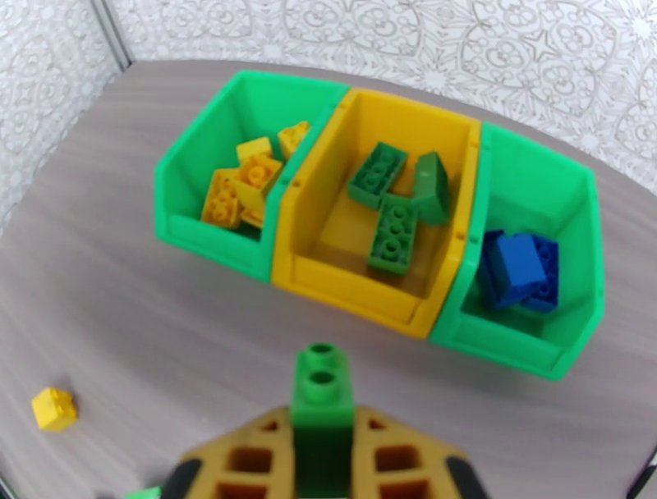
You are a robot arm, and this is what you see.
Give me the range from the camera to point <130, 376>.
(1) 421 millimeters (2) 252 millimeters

(2)

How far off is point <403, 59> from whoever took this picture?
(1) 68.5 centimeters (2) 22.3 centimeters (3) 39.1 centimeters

(3)

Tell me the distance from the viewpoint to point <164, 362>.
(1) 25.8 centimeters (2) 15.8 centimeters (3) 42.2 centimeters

(1)

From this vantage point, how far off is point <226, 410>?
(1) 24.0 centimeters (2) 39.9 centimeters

(1)

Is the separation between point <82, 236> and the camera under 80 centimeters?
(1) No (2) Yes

(2)

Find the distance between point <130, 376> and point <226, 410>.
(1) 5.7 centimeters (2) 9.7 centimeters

(2)

